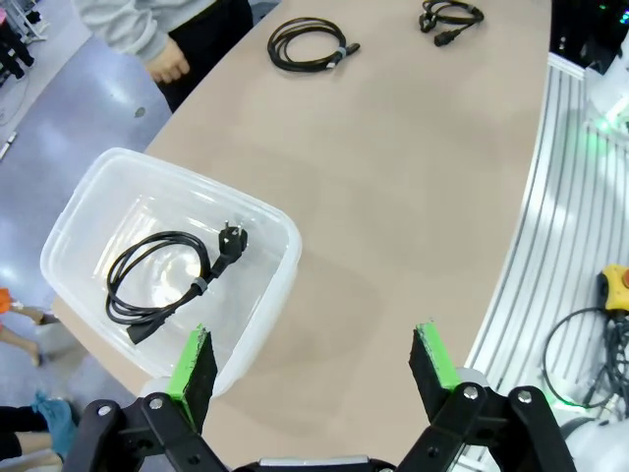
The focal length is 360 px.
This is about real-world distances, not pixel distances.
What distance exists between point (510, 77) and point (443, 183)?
28.8 cm

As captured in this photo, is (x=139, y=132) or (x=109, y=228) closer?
(x=109, y=228)

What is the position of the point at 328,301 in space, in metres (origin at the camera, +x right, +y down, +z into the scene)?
(0.020, 0.072, 0.438)

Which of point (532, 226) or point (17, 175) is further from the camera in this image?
point (17, 175)

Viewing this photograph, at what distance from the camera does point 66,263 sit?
1.380 ft

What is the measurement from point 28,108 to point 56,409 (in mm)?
2588

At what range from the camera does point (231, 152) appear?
1.776 feet

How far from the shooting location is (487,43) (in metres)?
0.57

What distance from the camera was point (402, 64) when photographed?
22.37 inches

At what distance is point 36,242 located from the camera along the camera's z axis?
1686 millimetres

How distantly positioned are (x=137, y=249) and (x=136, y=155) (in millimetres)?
129

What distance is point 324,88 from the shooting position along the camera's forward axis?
567mm

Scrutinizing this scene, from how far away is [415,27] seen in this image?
0.61 m

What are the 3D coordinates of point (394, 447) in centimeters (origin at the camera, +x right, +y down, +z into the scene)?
(9.6, 24.0, 36.4)

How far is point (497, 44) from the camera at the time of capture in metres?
0.57

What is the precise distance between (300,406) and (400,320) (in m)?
0.16

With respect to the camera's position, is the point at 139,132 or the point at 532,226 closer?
the point at 532,226

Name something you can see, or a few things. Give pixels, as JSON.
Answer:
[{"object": "clear plastic bin", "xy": [264, 301]}]
